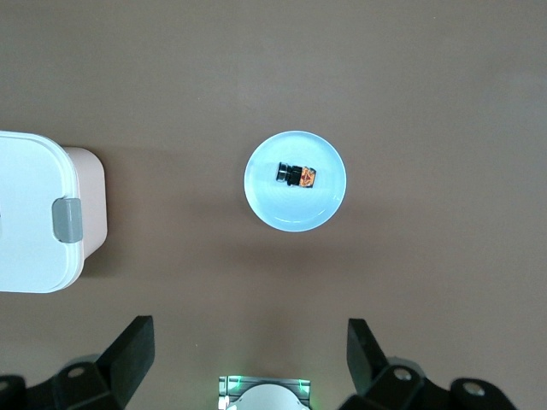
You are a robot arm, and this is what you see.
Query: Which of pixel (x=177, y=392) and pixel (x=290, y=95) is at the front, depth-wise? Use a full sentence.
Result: Between pixel (x=290, y=95) and pixel (x=177, y=392), the nearer to the camera turns out to be pixel (x=290, y=95).
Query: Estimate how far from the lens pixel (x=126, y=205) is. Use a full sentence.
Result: Pixel (x=126, y=205) sits 63.2 cm from the camera.
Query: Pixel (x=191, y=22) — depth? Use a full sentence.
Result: Pixel (x=191, y=22) appears at a camera distance of 56.4 cm.
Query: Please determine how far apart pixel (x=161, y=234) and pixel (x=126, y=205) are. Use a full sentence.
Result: As the crow flies, pixel (x=161, y=234) to pixel (x=126, y=205) is 8.6 cm.
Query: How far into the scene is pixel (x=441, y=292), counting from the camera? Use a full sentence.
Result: In this image, the depth of pixel (x=441, y=292) is roughly 66.4 cm.
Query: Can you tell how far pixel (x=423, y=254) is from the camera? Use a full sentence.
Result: From the lens, pixel (x=423, y=254) is about 64.8 cm away.
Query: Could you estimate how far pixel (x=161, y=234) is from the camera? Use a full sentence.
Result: Seen from the camera, pixel (x=161, y=234) lies at a depth of 64.3 cm.
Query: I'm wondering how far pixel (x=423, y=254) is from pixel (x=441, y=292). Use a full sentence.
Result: Pixel (x=441, y=292) and pixel (x=423, y=254) sit about 9.3 cm from each other.
